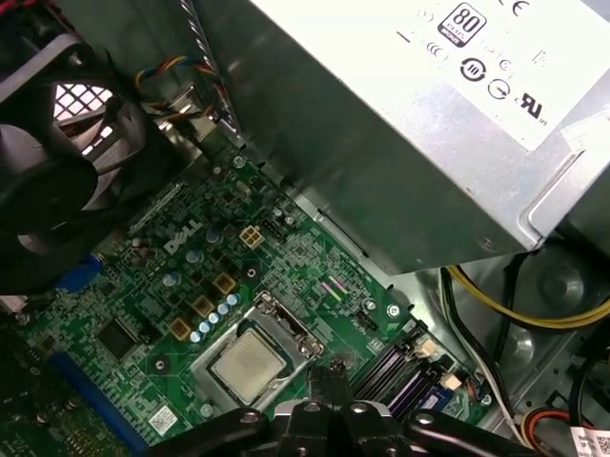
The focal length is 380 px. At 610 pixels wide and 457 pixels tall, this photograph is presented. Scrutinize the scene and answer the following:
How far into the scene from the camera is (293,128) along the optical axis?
157 mm

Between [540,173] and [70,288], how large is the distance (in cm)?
23.7

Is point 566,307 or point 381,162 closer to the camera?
point 381,162

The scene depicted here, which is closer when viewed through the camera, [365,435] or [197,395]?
[365,435]

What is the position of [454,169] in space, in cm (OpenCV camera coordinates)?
(3.7, -1.6, 9.3)

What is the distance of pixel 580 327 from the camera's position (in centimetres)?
17.0

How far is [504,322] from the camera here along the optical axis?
0.761 feet

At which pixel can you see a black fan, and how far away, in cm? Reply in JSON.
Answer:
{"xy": [49, 190], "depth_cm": 13.3}

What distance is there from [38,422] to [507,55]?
230 millimetres

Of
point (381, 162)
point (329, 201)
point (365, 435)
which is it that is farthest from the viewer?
point (329, 201)

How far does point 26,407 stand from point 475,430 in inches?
7.45

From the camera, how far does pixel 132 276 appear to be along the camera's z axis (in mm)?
228

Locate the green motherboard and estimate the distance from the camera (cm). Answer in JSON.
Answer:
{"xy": [182, 287], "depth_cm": 22.8}

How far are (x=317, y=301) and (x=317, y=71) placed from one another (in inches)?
5.94

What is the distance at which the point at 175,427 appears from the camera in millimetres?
215

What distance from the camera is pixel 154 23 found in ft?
0.501

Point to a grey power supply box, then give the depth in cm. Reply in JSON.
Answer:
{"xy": [409, 125], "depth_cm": 9.5}

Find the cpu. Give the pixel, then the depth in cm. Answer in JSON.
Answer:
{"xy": [251, 366], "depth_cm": 21.5}

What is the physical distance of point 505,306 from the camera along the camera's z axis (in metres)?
0.236

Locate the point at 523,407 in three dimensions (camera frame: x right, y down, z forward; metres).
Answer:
(0.131, 0.105, 0.223)

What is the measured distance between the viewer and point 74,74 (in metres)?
0.104
